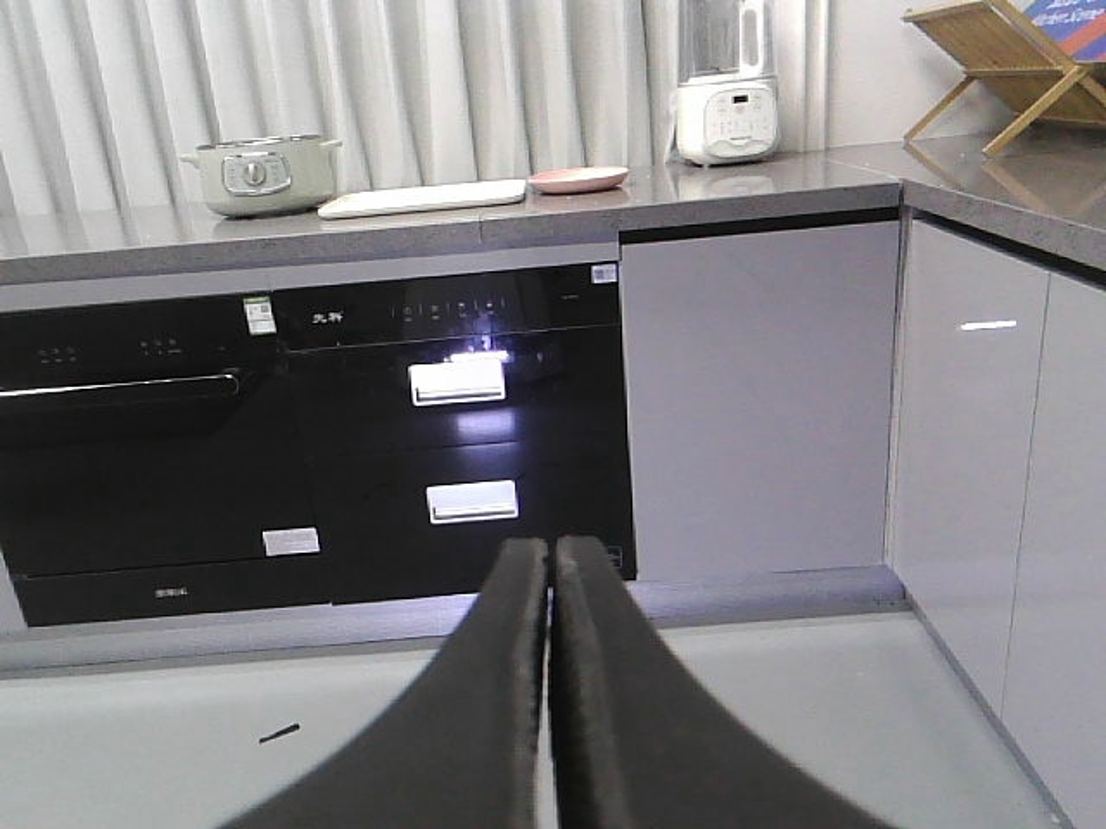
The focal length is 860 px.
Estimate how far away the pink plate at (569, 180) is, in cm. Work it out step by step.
Real size ≈ 17.4 cm
Edges: (531, 184), (624, 176)
Size in pixels = √((624 - 531)² + (184 - 176)²) = 93 px
Depth = focal length × real size / size in pixels = 860 × 17.4 / 93 = 160.9 cm
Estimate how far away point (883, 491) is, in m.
1.590
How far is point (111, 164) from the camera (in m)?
2.030
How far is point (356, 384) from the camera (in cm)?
151.2
